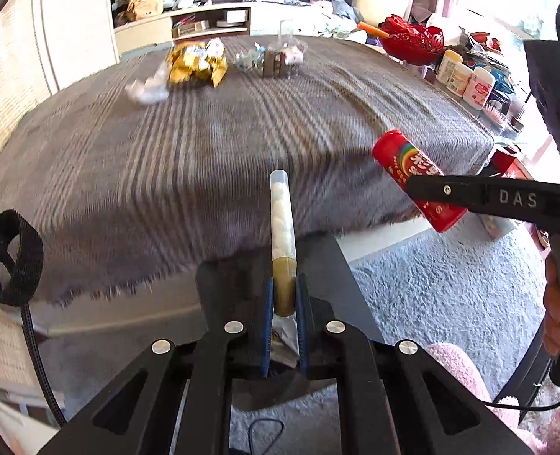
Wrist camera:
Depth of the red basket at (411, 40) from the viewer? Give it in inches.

I'd say 15.8 inches.

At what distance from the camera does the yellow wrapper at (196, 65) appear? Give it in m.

About 0.205 metres.

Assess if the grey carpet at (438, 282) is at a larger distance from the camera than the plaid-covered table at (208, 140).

yes

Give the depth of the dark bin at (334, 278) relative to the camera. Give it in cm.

Roughly 29.0 centimetres from the viewpoint.

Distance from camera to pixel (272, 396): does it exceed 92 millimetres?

yes

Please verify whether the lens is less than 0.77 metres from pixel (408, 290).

yes

